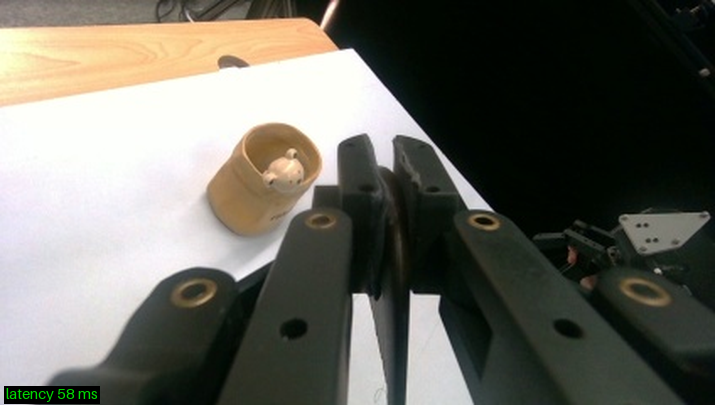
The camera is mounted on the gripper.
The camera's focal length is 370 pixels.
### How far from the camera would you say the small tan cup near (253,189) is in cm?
29.3

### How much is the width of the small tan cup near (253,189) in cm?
6.5

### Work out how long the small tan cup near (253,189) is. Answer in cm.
10.7

